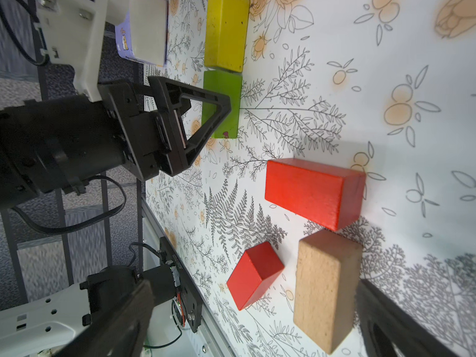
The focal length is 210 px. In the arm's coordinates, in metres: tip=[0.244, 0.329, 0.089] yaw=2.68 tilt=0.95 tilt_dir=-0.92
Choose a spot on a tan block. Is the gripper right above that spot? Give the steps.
Tan block: pixel (325, 290)
Going straight down, the gripper lands at: (317, 256)
Error right in the image ≈ 0.005 m
Error up in the image ≈ -0.017 m
Image right, in the arm's axes = (cos(yaw), sin(yaw)) = (cos(2.68), sin(2.68)) = (-0.895, 0.445)
Image up, in the arm's axes = (-sin(yaw), cos(yaw)) = (-0.445, -0.895)
Move = error right × image right + error up × image up = 0.005 × (-0.895, 0.445) + (-0.017) × (-0.445, -0.895) = (0.003, 0.017) m
New position = tip + move = (0.244, 0.329) + (0.003, 0.017) = (0.247, 0.346) m
Distance to move = √(0.003² + 0.017²) = 0.017 m
Lined up (within 0.02 m)? 0.017 < 0.02, so yes
